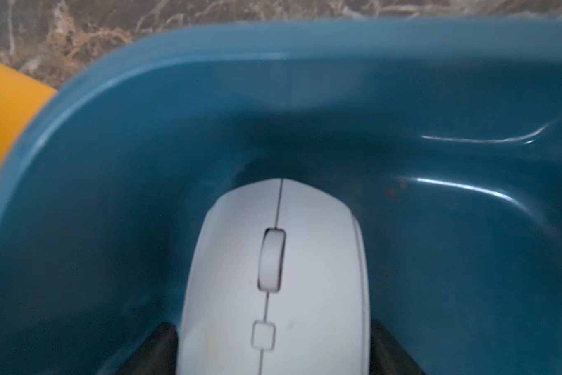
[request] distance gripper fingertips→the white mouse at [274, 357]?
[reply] 2.4 cm
